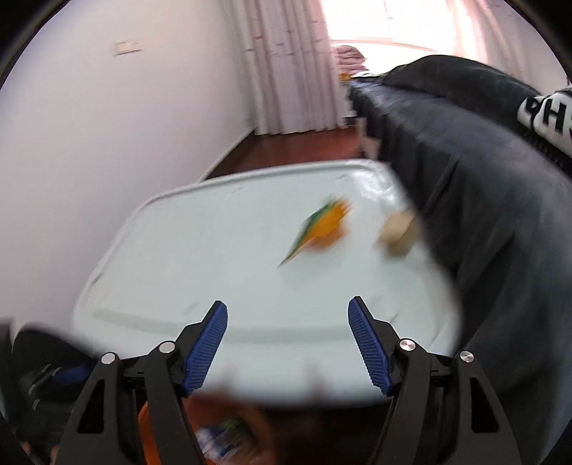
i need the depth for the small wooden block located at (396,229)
Looks like 0.261 meters.
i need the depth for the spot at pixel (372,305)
Looks like 0.231 meters.
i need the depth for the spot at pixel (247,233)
Looks like 0.364 meters.
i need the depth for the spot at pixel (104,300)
Looks like 0.308 meters.
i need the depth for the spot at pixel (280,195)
Looks like 0.427 meters.
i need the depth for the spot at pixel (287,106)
Looks like 1.679 meters.
